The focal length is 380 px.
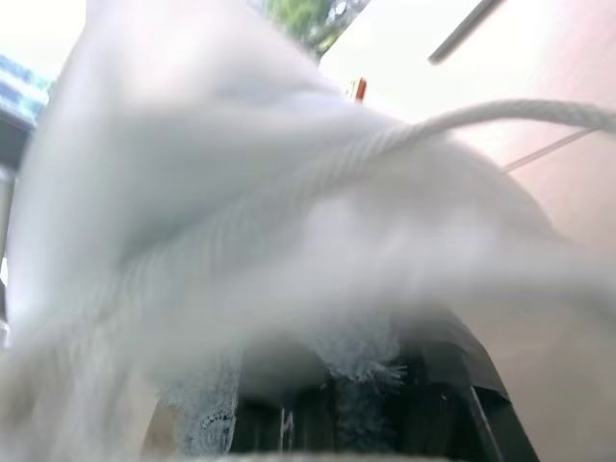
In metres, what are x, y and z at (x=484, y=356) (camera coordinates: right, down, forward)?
(0.030, 0.021, 0.062)

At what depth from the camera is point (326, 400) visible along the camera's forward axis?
0.202ft

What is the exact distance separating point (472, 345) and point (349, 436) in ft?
0.082

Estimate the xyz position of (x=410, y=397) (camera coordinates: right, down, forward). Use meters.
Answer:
(0.017, 0.027, 0.061)

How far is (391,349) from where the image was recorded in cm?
6.7

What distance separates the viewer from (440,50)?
13.44 inches

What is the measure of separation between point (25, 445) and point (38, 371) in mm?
15

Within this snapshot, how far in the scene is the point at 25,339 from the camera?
79 millimetres

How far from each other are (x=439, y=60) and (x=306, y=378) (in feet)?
1.136

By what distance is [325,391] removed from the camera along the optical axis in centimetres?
6.2

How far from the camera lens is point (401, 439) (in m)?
0.061

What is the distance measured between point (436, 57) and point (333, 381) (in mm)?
353

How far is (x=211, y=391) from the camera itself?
6.9 cm

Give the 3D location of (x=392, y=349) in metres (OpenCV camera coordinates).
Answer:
(0.016, 0.021, 0.067)

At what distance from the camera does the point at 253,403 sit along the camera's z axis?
6.2cm

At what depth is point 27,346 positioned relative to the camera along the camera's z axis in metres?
0.080

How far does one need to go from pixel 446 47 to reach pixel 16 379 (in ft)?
1.221
